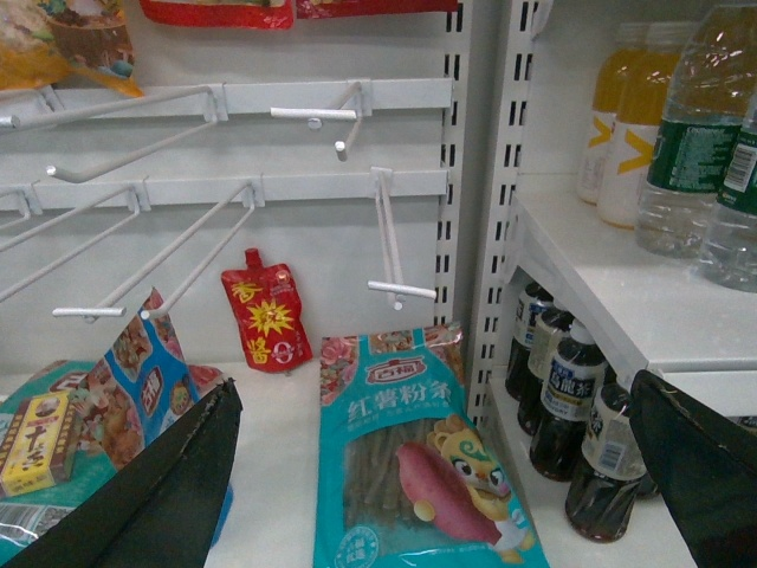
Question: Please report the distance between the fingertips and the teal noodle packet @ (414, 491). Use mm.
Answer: 379 millimeters

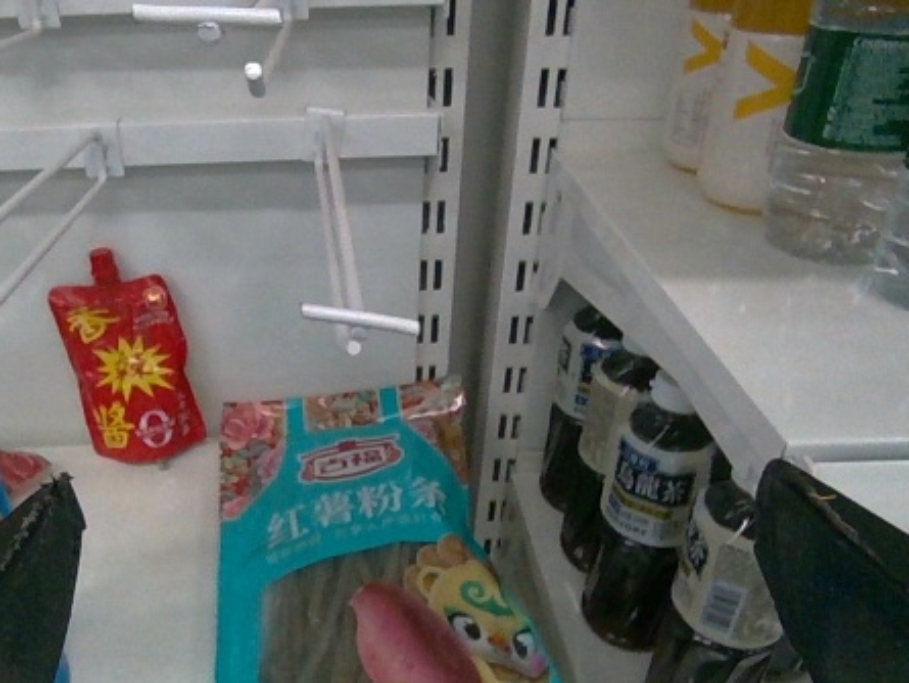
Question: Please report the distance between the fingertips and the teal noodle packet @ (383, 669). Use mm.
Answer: 379 millimeters

